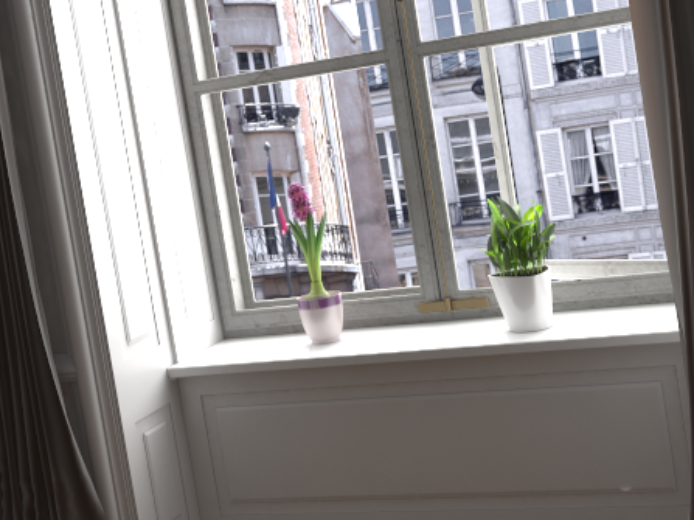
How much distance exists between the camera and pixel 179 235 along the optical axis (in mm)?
4113

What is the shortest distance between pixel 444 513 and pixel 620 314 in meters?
0.72

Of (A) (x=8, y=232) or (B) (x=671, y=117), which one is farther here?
(A) (x=8, y=232)

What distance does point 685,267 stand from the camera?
2.99 metres

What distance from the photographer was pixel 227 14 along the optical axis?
274 inches

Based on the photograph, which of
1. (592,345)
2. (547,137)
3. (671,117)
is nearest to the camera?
(671,117)

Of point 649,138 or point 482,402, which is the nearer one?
point 649,138

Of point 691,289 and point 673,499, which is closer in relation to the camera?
point 691,289

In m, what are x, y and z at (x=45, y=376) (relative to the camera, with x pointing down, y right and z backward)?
(0.31, -0.81, -3.65)

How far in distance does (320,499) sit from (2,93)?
1454 mm

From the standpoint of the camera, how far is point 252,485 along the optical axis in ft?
13.2

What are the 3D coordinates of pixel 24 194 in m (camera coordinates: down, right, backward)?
(-0.18, -0.89, -3.71)

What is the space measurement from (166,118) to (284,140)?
116 inches

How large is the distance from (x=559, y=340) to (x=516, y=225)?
1.19 feet

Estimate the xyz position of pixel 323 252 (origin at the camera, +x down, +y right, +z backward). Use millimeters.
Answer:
(-41, -123, -7097)

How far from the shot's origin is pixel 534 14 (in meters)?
6.70

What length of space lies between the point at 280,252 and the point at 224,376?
10.4ft

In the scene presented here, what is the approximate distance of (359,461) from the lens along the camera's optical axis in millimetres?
3891

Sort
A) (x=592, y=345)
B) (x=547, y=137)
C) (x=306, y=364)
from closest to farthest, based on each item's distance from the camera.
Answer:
(x=592, y=345) < (x=306, y=364) < (x=547, y=137)

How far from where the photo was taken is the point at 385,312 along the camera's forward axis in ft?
13.5

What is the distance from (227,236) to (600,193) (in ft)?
9.51

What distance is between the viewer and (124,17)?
12.9ft

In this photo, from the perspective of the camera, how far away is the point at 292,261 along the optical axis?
712 cm
